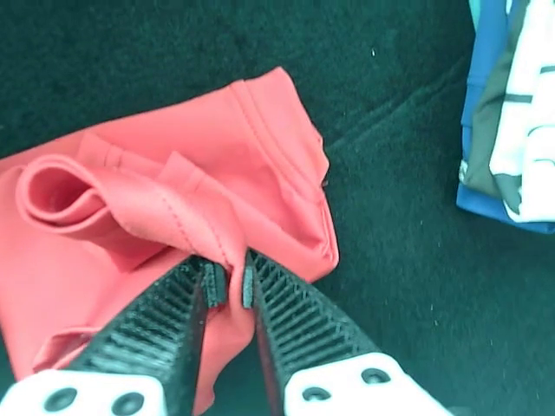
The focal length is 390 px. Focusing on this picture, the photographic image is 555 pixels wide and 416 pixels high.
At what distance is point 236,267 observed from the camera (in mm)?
126

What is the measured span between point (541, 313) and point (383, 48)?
0.161 meters

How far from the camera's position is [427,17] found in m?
0.211

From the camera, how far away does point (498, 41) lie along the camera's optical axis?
0.579ft

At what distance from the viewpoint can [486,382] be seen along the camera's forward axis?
204 mm

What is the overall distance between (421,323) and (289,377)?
5.95 inches

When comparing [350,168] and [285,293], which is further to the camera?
[350,168]

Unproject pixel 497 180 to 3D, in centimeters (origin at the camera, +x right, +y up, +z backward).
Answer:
(9.7, 0.9, -16.8)

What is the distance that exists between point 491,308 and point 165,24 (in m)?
0.232

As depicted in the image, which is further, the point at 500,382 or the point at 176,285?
the point at 500,382

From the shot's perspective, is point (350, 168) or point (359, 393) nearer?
point (359, 393)

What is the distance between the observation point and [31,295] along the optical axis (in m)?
0.170

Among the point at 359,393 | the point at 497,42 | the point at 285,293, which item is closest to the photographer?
the point at 359,393

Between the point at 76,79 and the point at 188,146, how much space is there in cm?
10.4

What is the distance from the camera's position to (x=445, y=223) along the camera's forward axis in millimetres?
208

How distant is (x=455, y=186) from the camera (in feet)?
0.684

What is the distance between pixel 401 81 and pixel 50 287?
19.8 cm

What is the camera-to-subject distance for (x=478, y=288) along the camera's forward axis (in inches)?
8.12

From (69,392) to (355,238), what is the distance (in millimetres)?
162

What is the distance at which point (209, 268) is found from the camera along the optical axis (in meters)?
0.124

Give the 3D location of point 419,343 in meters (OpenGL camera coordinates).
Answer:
(0.079, -0.074, -0.207)

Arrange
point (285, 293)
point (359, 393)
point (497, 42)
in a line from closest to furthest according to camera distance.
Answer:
point (359, 393) < point (285, 293) < point (497, 42)

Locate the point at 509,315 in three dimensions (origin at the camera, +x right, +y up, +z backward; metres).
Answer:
(0.125, -0.058, -0.205)
